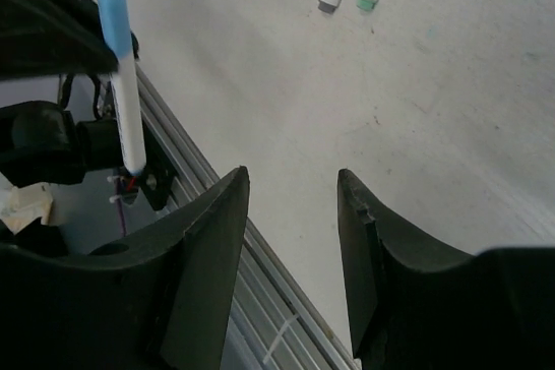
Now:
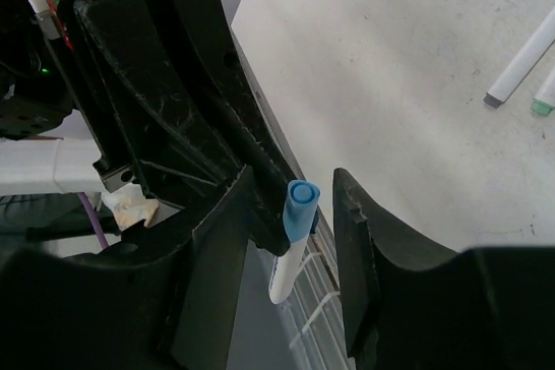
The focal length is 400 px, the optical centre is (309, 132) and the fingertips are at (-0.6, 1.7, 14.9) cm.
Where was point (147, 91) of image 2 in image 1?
out of view
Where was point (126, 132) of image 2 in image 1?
out of view
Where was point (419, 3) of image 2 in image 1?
out of view
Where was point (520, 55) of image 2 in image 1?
out of view
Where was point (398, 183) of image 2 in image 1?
[265, 108]
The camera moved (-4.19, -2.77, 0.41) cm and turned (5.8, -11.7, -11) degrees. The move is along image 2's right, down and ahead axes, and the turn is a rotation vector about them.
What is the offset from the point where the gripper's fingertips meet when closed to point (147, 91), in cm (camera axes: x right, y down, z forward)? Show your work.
In image 1: out of view, so can't triangulate
Estimated depth ≈ 15.0 cm
Right of the camera = (x − centre x) × depth / focal length = (147 − 309) × 15.0 / 400 = -6.1 cm
Down from the camera = (y − centre y) × depth / focal length = (91 − 132) × 15.0 / 400 = -1.5 cm
From the fingertips = (right, down, depth) − fingertips = (-6.1, -1.5, 15.0) − (-0.6, 1.7, 14.9) = (-5.5, -3.2, 0.1) cm
Between the fingers? no
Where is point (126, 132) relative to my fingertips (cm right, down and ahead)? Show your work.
In image 1: out of view, so can't triangulate
Estimated depth ≈ 17.0 cm
Right of the camera = (x − centre x) × depth / focal length = (126 − 309) × 17.0 / 400 = -7.8 cm
Down from the camera = (y − centre y) × depth / focal length = (132 − 132) × 17.0 / 400 = 0.0 cm
From the fingertips = (right, down, depth) − fingertips = (-7.8, 0.0, 17.0) − (-0.6, 1.7, 14.9) = (-7.2, -1.7, 2.1) cm
Between the fingers? no
